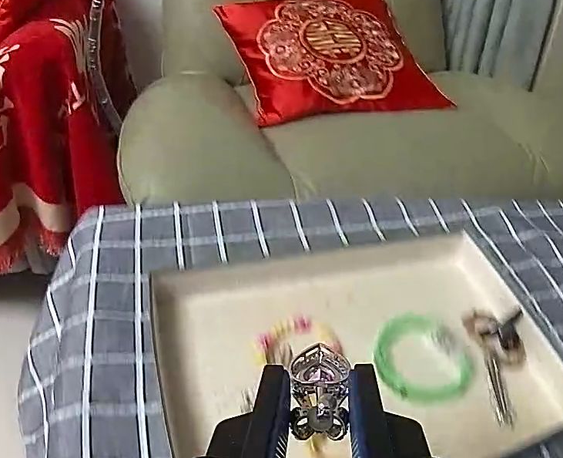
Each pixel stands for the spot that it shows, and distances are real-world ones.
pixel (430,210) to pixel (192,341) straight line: 12 in
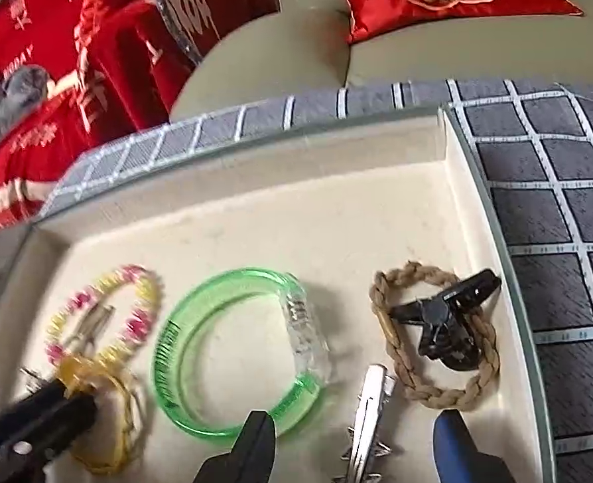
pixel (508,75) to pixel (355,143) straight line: 14 in
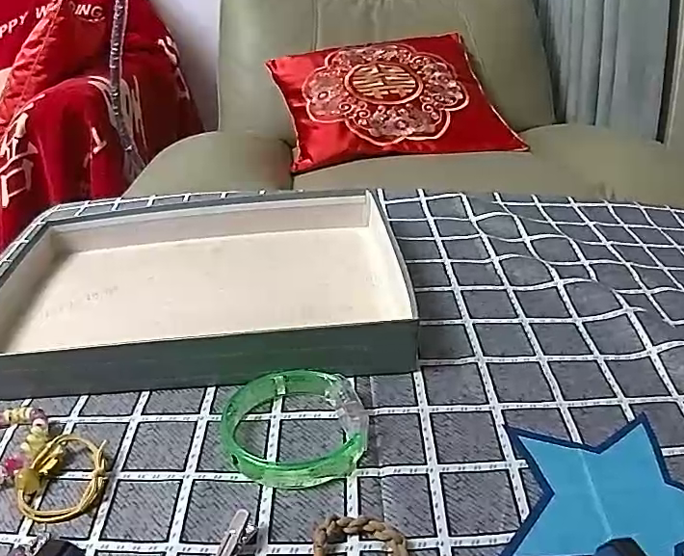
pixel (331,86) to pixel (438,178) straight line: 13 in
